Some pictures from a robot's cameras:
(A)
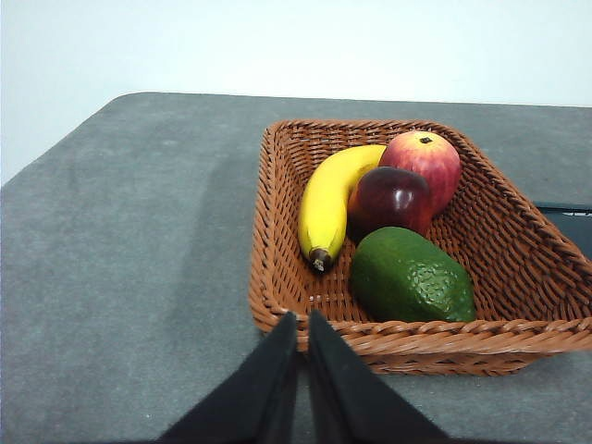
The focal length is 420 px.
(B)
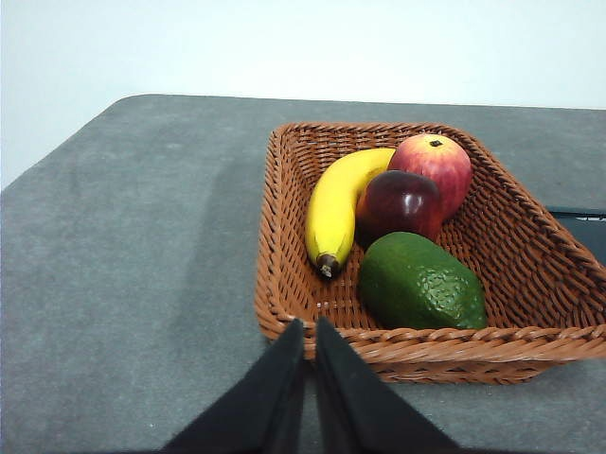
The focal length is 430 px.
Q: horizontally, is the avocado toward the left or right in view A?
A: right
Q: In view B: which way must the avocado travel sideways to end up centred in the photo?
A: left
